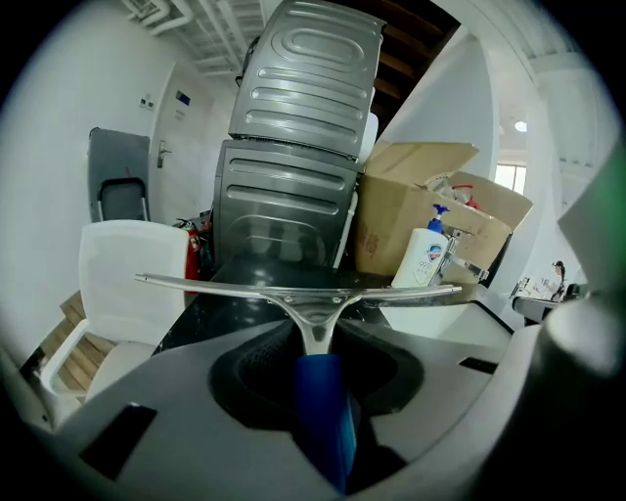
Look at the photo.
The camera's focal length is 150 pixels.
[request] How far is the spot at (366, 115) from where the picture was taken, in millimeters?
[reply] The camera is 428 mm from the spot at (366, 115).
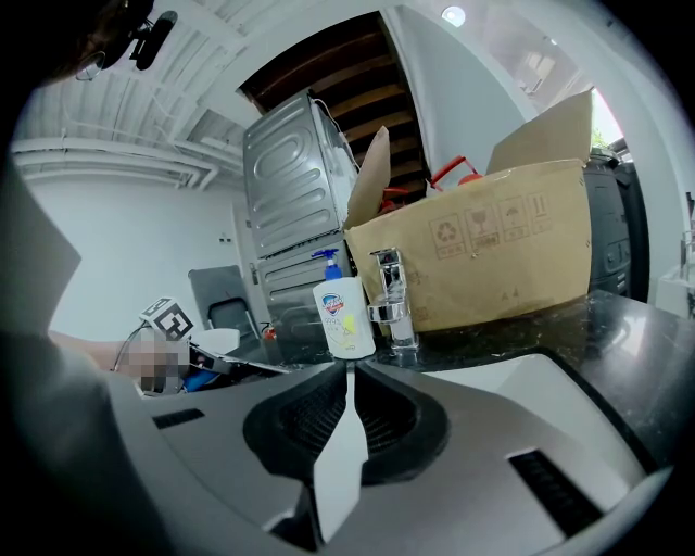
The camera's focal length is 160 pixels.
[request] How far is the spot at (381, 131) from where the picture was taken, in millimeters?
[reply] The camera is 284 mm from the spot at (381, 131).
